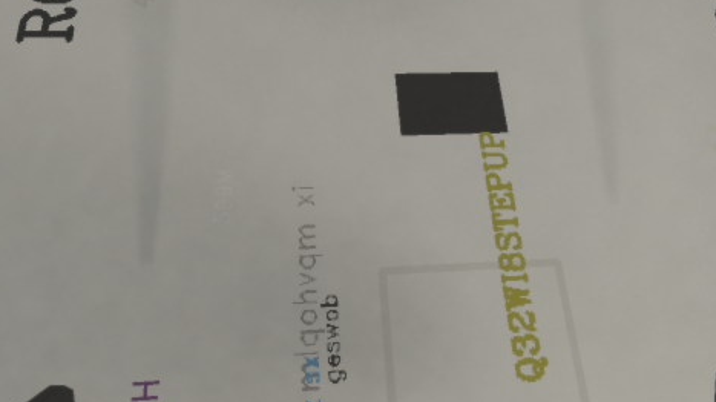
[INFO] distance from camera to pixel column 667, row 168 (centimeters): 14.9
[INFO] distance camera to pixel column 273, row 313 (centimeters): 13.2
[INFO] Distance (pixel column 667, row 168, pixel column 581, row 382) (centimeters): 5.3
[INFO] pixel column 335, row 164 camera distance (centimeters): 14.6
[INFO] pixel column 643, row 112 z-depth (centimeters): 15.5
